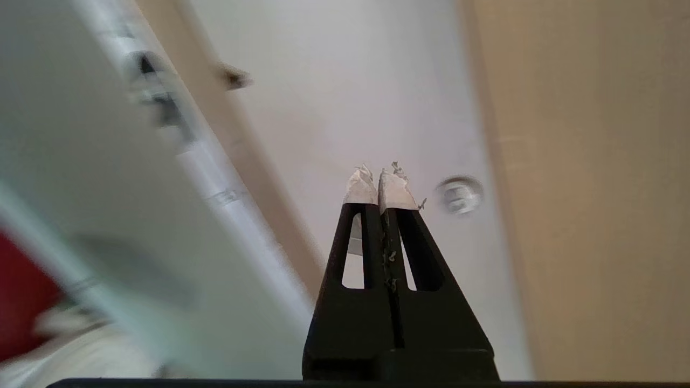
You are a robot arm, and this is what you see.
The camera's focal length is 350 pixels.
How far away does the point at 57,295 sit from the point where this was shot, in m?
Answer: About 0.67 meters.
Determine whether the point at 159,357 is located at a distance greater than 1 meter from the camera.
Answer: No
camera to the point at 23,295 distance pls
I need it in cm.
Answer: About 63 centimeters.
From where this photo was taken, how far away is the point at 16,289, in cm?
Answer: About 63 centimeters from the camera.
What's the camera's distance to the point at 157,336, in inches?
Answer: Somewhere near 25 inches.
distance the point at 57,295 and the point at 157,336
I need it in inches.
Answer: My estimate is 9 inches.
